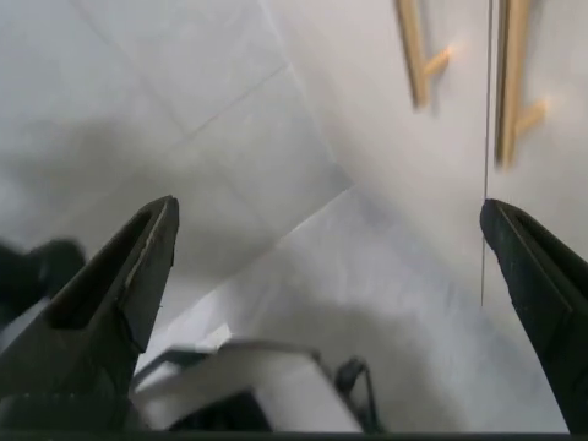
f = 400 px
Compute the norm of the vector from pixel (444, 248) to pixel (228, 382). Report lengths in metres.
0.373 m

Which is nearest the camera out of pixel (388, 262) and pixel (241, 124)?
pixel (241, 124)

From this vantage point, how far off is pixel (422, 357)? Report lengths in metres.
0.731 m

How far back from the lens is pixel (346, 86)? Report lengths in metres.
0.492 m

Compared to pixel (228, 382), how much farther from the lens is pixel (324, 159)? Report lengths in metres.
0.288 m

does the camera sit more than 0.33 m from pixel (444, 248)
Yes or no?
yes

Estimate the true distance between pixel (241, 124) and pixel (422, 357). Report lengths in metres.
0.533 m

